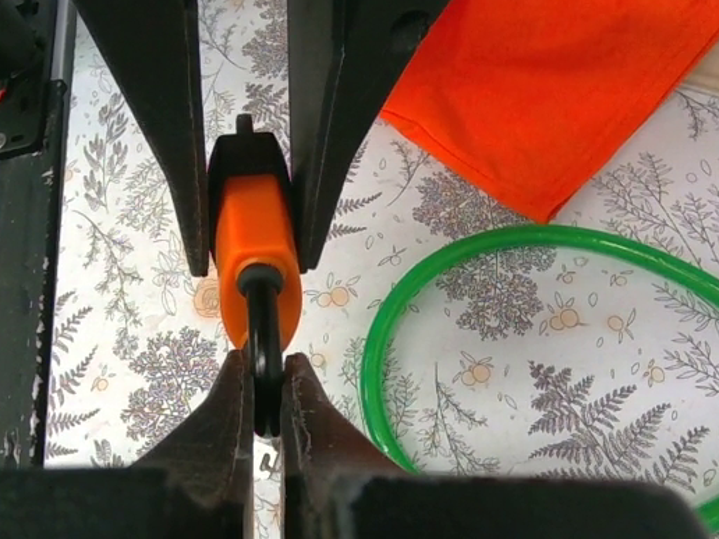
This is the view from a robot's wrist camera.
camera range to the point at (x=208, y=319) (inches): 15.0
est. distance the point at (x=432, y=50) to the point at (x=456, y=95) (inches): 1.5
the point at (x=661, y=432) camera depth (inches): 13.1
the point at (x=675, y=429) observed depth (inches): 13.1
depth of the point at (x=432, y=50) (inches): 17.1
